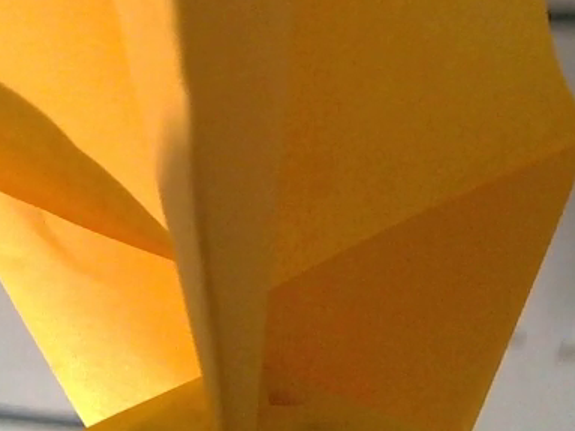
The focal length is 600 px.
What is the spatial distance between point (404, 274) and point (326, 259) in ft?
0.04

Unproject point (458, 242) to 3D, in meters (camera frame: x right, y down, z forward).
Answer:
(0.024, 0.004, 0.086)

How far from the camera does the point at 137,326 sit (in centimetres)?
8.4

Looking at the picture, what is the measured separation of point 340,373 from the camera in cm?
8.4

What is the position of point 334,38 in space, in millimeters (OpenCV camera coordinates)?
(6, -24, 80)

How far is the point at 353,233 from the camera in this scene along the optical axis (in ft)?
0.27

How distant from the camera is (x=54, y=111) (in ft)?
0.27

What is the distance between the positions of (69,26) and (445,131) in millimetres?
55

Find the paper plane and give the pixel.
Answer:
(242, 119)

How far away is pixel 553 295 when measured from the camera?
13.4 cm

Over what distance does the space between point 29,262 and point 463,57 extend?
0.220ft

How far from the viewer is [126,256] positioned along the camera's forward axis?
0.08 m

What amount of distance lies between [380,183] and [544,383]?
0.08 meters

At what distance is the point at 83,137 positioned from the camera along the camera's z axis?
8.3cm

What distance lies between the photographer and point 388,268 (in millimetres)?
85
